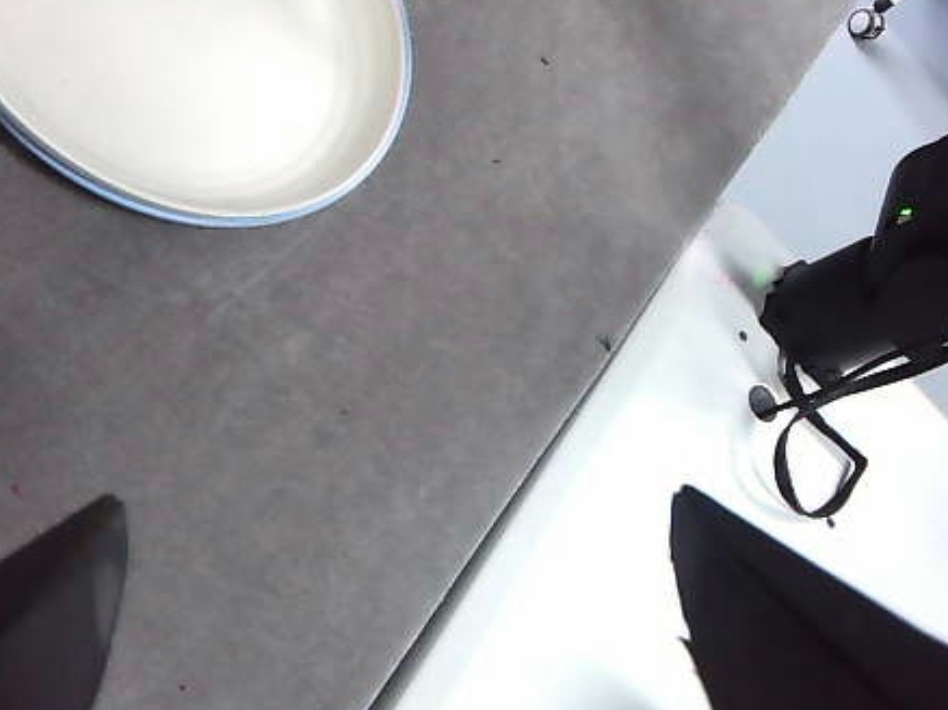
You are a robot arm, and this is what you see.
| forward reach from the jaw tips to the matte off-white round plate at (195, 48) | 0.328 m |
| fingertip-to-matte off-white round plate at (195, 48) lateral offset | 0.090 m left |
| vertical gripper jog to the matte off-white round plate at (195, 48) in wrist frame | 0.017 m up |
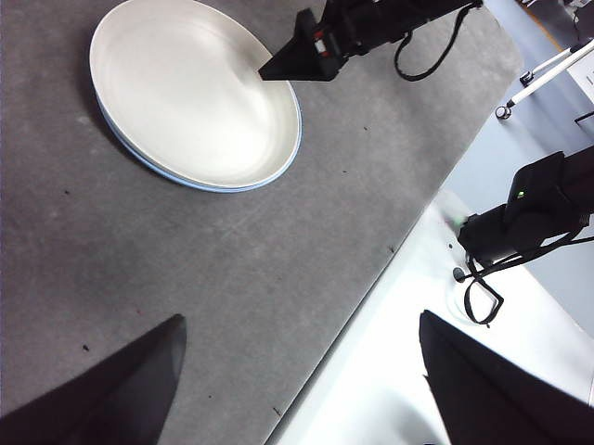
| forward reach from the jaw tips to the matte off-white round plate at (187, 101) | 0.327 m |
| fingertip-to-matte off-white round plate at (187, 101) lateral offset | 0.116 m left |
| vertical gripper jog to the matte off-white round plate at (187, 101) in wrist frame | 0.038 m up |
